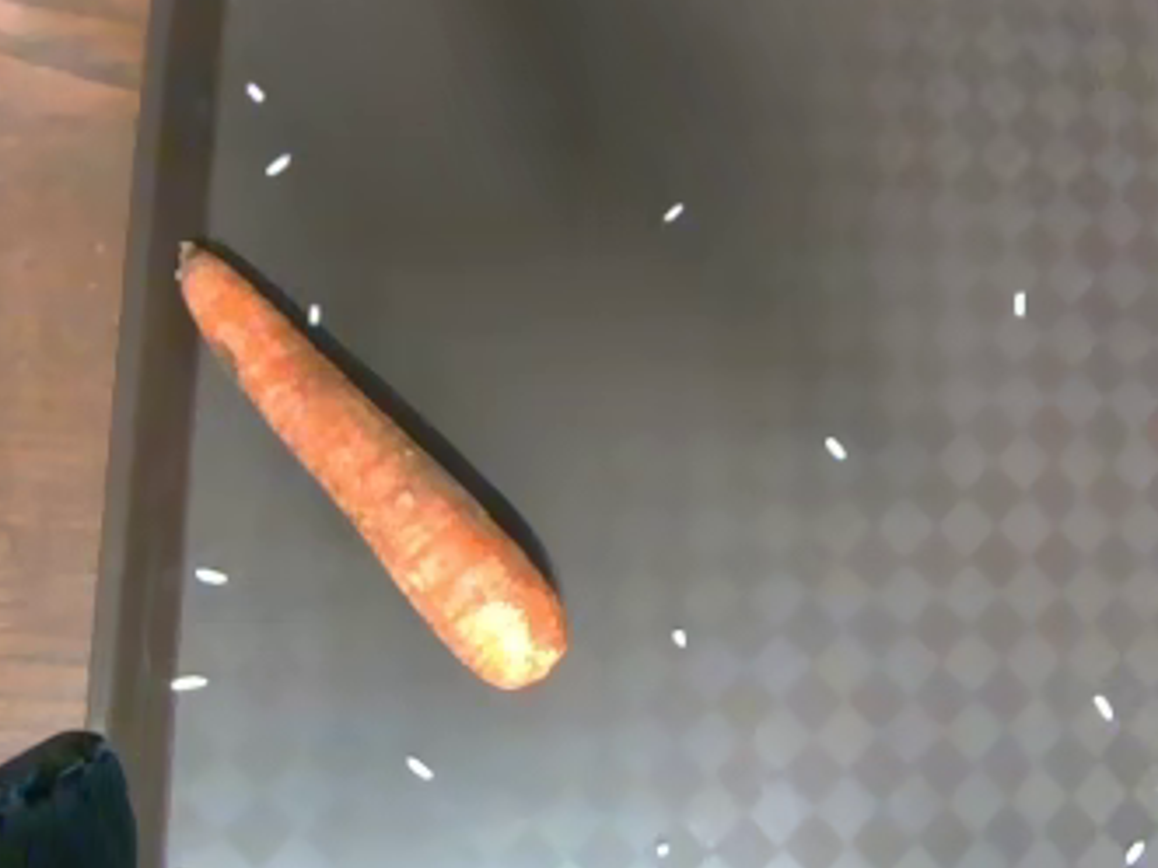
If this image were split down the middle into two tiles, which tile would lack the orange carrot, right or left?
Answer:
right
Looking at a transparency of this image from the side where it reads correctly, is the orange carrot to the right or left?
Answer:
left
